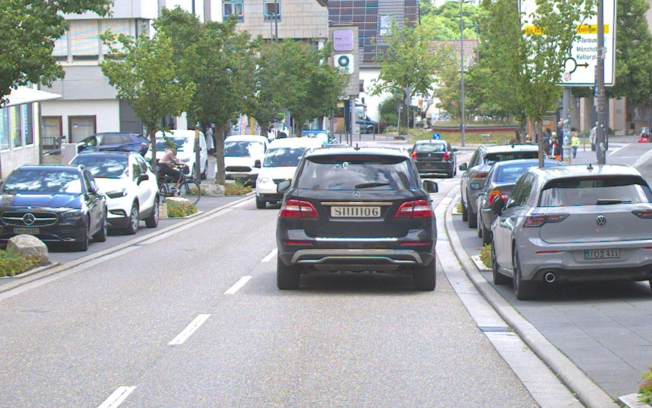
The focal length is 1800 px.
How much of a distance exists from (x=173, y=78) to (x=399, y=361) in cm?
2992

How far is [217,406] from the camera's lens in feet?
37.6

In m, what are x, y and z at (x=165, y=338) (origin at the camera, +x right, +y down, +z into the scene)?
(-1.41, 1.18, 15.86)

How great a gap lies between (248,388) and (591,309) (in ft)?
23.5

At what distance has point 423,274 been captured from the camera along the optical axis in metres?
21.4

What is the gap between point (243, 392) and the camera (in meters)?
12.1

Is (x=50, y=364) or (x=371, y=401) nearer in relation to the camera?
(x=371, y=401)

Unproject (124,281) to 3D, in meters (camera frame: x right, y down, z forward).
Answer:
(-2.64, 1.02, 23.79)

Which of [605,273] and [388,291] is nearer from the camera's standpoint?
[605,273]

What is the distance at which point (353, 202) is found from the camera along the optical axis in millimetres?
20621

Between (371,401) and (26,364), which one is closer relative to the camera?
(371,401)

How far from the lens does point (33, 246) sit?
85.0 ft

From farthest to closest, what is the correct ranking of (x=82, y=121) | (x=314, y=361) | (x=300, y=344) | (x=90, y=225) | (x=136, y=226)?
(x=82, y=121), (x=136, y=226), (x=90, y=225), (x=300, y=344), (x=314, y=361)

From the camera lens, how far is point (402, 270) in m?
20.9

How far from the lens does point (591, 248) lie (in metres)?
19.0

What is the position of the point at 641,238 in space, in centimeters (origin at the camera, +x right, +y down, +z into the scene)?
(335, 37, 1907)

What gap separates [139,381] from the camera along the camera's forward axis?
12.8 meters

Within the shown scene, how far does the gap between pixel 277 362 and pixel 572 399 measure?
280 centimetres

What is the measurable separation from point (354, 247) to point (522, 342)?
5011 mm

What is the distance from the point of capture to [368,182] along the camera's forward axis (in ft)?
68.1

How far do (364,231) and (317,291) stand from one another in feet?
3.89

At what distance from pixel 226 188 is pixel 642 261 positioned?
35.5m

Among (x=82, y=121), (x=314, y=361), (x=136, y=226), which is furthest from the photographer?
(x=82, y=121)
